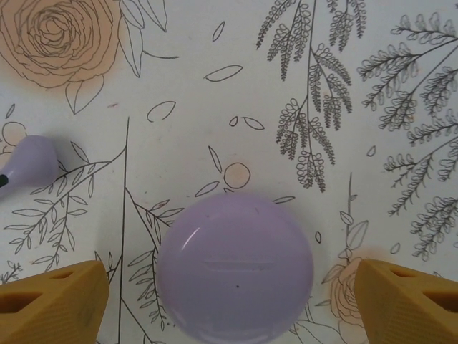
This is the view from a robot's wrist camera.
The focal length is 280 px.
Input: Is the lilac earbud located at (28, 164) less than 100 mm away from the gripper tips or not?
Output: Yes
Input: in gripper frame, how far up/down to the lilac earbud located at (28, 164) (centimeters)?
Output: Up 3.6 cm
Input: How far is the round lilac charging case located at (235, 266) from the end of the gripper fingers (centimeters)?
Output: 1.2 cm
